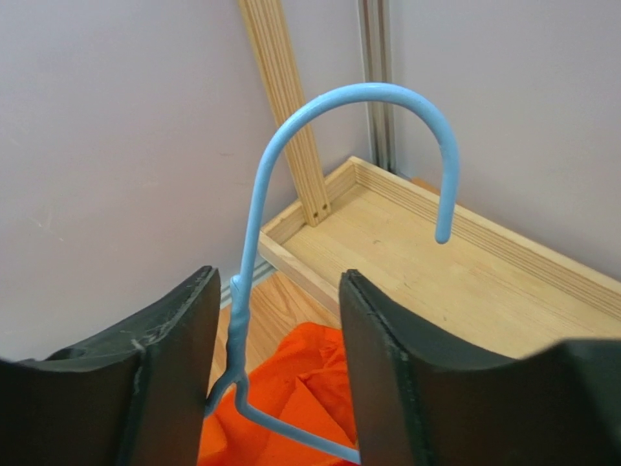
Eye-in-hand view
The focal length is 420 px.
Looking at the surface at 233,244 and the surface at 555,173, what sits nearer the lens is the surface at 555,173.
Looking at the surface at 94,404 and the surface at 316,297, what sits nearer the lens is the surface at 94,404.
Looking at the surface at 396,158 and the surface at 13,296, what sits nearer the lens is the surface at 13,296.
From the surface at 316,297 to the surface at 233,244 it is 17.9 centimeters.
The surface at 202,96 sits 52.5 centimeters from the camera.
